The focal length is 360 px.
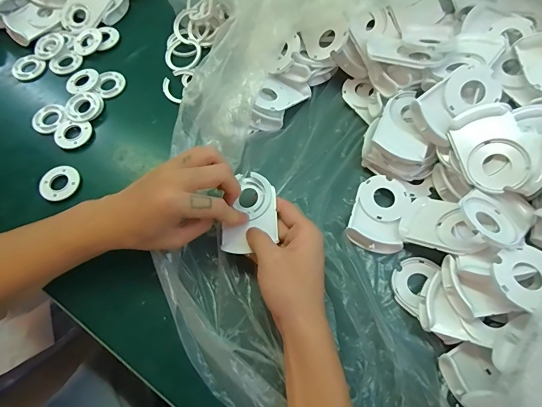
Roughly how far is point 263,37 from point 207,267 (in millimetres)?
259

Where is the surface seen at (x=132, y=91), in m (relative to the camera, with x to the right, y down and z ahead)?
(-0.187, -0.151, 0.478)

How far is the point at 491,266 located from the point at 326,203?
166mm

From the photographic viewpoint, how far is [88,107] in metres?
0.454

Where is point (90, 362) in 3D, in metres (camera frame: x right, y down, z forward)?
(-0.255, 0.224, 0.502)

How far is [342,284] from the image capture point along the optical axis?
0.348 metres

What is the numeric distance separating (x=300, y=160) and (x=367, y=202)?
9.0 cm

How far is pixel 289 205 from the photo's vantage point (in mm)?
351

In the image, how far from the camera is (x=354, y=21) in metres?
0.434

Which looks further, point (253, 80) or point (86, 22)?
point (86, 22)

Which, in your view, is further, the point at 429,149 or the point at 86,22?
the point at 86,22

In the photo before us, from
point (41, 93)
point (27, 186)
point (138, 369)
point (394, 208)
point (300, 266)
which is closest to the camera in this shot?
point (300, 266)

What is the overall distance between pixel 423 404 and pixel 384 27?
0.409 meters

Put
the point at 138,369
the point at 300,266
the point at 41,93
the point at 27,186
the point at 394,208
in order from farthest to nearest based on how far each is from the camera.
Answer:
the point at 41,93 > the point at 27,186 > the point at 394,208 > the point at 138,369 > the point at 300,266

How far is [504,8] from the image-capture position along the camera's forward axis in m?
0.415

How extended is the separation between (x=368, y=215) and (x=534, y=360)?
0.180m

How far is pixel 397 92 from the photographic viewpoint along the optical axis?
39.8 cm

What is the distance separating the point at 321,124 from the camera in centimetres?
43.1

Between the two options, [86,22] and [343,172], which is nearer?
[343,172]

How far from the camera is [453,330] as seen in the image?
12.48 inches

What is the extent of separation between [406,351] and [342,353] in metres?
0.058

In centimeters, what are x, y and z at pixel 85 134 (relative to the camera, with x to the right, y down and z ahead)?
(-23.0, -8.6, 44.1)

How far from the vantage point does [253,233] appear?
334mm
